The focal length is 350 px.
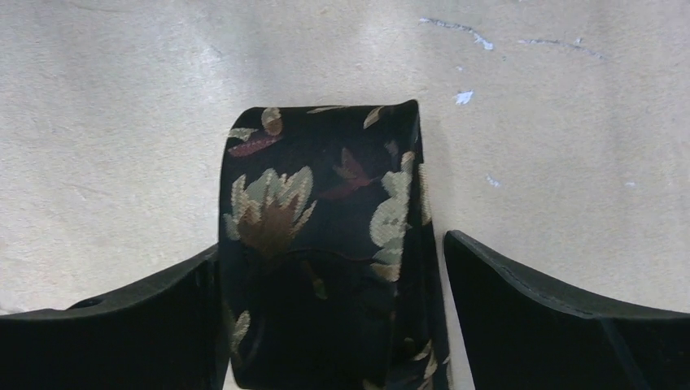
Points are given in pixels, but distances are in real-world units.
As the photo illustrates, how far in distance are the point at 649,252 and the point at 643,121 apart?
0.190ft

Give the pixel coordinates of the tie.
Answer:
(317, 179)

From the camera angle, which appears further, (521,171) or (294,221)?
(521,171)

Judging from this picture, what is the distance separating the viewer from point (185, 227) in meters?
0.15

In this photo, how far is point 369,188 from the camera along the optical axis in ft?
0.30

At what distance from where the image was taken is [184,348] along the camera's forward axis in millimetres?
89

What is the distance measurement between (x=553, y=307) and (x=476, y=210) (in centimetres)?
8.3

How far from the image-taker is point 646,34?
0.14 meters

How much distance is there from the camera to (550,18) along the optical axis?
5.27 inches

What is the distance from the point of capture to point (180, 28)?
0.14 m

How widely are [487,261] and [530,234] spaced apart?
0.199 feet

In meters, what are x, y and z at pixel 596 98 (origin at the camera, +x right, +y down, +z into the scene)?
(0.098, -0.041, 0.140)

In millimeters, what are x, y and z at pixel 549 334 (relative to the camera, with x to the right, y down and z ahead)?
(40, 27, 72)

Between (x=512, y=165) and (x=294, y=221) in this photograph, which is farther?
(x=512, y=165)

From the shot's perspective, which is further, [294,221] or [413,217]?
[413,217]

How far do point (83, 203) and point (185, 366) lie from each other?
0.340ft

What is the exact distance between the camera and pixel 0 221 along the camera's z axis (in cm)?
15.3

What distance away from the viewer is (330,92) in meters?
0.14
